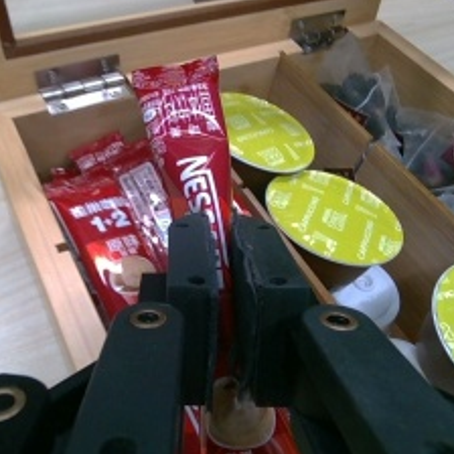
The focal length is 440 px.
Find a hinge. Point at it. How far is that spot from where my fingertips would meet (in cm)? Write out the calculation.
Where the fingertips would meet: pixel (219, 260), depth ≈ 11.4 cm
Hinge: pixel (82, 84), depth ≈ 19.4 cm
Forward = object depth - fingertip depth = 19.4 - 11.4 = 8.0 cm
Right of the fingertips ≈ -5.4 cm
Down from the fingertips ≈ -7.3 cm
Distance = √(forward² + right² + down²) = √(8.0² + (-5.4)² + (-7.3)²) = 12.1 cm
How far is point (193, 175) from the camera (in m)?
0.109
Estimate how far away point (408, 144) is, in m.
0.219
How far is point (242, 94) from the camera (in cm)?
20.6
